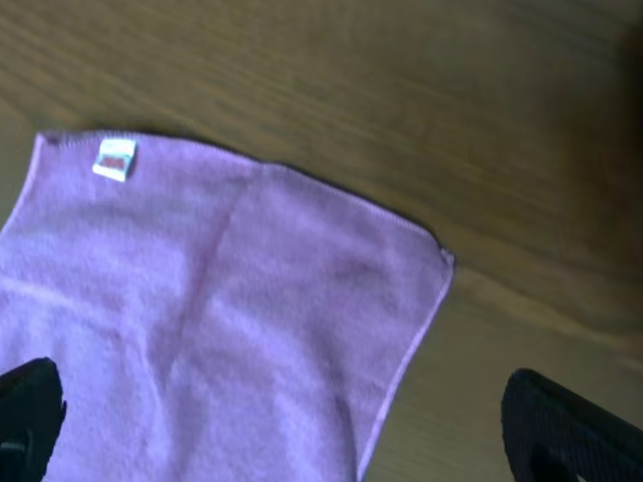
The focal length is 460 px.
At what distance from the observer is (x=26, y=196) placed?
291 millimetres

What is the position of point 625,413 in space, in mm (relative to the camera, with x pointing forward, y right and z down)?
(313, 195, 111)

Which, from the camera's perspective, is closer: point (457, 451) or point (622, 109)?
point (457, 451)

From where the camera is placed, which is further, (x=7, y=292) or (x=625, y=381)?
(x=625, y=381)

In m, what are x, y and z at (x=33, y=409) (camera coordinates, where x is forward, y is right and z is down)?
(0.081, -0.054, 0.032)

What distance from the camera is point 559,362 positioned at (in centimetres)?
31.2

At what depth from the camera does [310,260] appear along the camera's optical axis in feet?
0.980

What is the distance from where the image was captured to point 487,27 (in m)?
0.324

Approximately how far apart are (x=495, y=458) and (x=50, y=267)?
31.6 centimetres

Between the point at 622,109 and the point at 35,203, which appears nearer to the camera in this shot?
the point at 35,203

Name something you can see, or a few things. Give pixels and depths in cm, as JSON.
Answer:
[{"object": "tag", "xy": [116, 162], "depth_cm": 29.0}, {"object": "cloth", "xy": [212, 307], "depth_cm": 29.1}]

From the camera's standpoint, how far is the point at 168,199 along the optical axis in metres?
0.294

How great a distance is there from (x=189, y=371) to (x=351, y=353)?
105mm

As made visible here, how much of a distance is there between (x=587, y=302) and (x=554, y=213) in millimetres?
62

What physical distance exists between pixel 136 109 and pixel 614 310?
346mm

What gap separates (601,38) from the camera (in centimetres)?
33.0

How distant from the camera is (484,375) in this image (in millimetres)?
308

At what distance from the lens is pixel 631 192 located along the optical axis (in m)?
0.323
